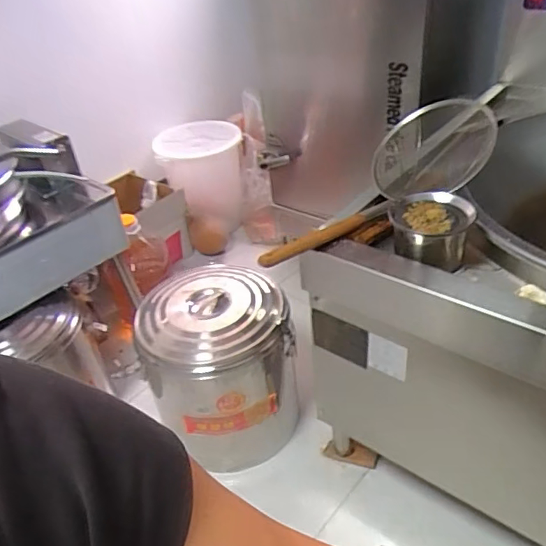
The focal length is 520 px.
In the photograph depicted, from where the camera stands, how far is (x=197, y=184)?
6.654 ft

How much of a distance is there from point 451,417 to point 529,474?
0.19 meters

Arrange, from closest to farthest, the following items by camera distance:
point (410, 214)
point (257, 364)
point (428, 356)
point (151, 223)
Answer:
point (410, 214), point (428, 356), point (257, 364), point (151, 223)

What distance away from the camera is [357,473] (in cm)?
144.8

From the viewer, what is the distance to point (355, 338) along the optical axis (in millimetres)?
1109

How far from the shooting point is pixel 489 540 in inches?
51.47

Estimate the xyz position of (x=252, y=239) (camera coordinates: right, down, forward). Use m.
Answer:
(-0.091, -0.149, 2.283)

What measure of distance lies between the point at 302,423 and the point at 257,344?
1.307 feet

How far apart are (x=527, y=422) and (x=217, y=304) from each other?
771 millimetres

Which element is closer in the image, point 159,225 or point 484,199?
point 484,199

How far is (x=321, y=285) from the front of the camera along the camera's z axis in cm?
107.3

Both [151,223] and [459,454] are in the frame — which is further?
[151,223]

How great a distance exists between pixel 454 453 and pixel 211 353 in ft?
2.00

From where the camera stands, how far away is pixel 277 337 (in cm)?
132.7

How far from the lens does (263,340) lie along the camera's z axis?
1.30 m

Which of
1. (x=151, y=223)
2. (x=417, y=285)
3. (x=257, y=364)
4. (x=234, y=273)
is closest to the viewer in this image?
(x=417, y=285)

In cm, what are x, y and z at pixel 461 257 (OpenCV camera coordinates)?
(38.4, -3.2, 106.0)

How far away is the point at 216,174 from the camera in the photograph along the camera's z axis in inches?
79.23

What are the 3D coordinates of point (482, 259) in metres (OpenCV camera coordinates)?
(0.418, -0.027, 1.039)

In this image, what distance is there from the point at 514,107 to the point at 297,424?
1159mm

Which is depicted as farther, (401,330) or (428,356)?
(428,356)

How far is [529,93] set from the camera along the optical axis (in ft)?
4.90

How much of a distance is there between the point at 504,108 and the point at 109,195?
119.4 centimetres
